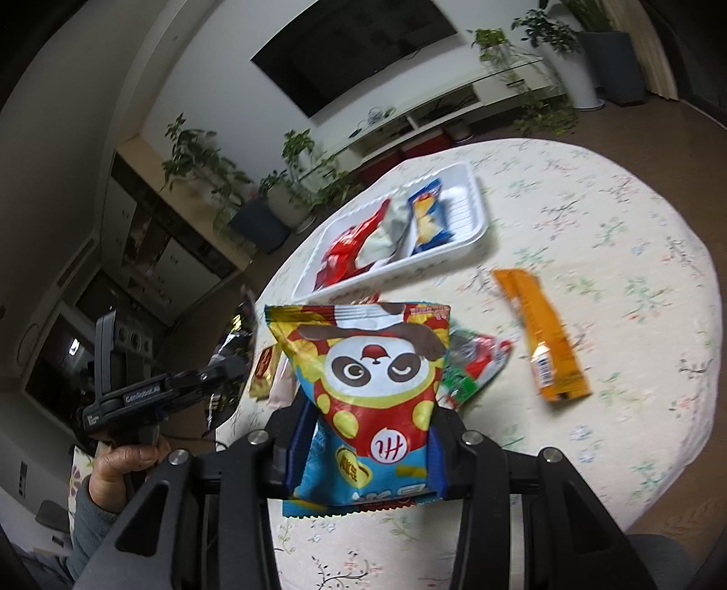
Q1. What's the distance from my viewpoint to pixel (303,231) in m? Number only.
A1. 2.3

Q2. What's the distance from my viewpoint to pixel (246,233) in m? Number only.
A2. 2.4

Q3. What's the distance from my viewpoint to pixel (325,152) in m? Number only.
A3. 1.9

